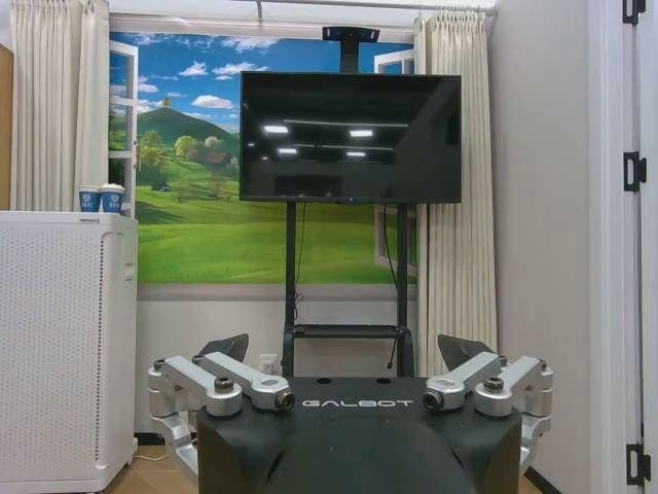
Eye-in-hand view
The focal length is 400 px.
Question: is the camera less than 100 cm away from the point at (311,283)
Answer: no

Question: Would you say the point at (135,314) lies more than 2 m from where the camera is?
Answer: no

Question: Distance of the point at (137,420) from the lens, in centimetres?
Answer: Estimated at 191.7 cm.

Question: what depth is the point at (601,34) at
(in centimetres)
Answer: I'd estimate 120.2 cm.

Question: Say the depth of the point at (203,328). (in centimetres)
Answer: I'd estimate 194.2 cm.

